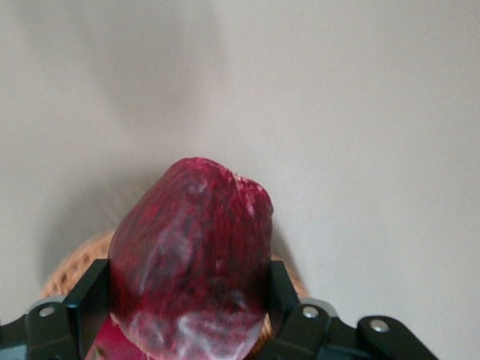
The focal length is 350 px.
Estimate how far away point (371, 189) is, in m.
0.315
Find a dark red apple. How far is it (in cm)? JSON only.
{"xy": [188, 255], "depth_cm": 13.0}
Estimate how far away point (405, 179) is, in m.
0.312
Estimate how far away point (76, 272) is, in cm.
26.4
